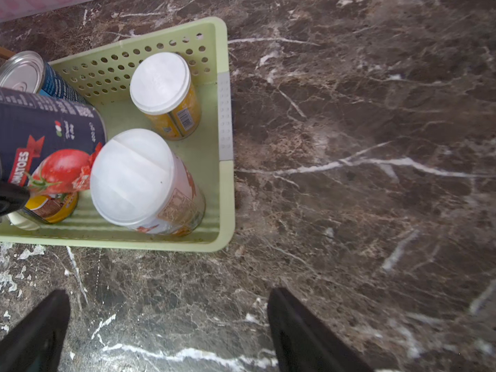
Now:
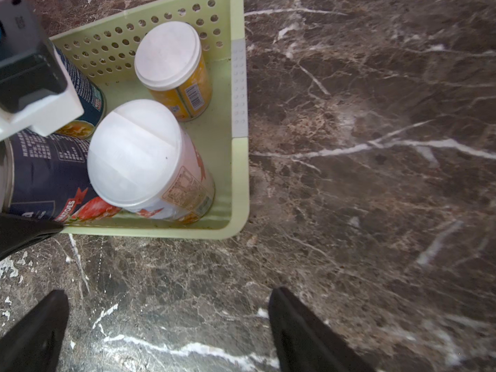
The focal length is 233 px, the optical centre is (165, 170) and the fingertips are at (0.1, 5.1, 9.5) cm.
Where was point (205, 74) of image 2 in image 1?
[194, 98]
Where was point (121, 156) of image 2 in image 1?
[120, 179]
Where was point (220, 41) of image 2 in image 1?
[208, 68]
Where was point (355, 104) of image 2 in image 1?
[328, 125]
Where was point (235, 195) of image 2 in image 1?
[222, 211]
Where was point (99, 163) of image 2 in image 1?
[101, 186]
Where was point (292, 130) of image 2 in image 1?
[274, 149]
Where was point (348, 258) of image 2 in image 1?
[324, 265]
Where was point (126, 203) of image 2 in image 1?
[125, 222]
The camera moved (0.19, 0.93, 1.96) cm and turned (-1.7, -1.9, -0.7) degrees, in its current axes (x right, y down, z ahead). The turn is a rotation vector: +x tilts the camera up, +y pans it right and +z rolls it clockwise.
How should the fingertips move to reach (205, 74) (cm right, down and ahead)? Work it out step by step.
In image 1: (194, 98)
Lens distortion: small
Without the rotation = (194, 98) rotated by (1.7, 1.9, 0.7) degrees = (203, 90)
Disparity in y = 90 - 74 = 16 px
Pixels from centre = 90 - 170 = -80 px
Depth = (focal length × move down - pixels from centre × move ahead) / disparity = (233 × 0.93 - (-80) × 1.96) / 16 = (216.69 - (-156.8)) / 16 = 373.49 / 16 = 23.3 cm
Right of the camera ≈ 4.0 cm
Down from the camera ≈ -9.0 cm
Offset = (right, down, depth) - fingertips = (4.0, -9.0, 23.3) - (0.1, 5.1, 9.5) = (3.9, -14.1, 13.8) cm
If I closed now, would that point be between the fingertips? no
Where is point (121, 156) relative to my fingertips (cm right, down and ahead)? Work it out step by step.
In image 1: (120, 179)
Lens distortion: small, but non-square pixels can throw off triangulation
Estimated depth ≈ 14.6 cm
Right of the camera = (x - centre x) × depth / focal length = (121 - 165) × 14.6 / 233 = -2.8 cm
Down from the camera = (y - centre y) × depth / focal length = (156 - 170) × 14.6 / 233 = -0.9 cm
Offset = (right, down, depth) - fingertips = (-2.8, -0.9, 14.6) - (0.1, 5.1, 9.5) = (-2.9, -6.0, 5.1) cm
If I closed now, would that point be between the fingertips? no
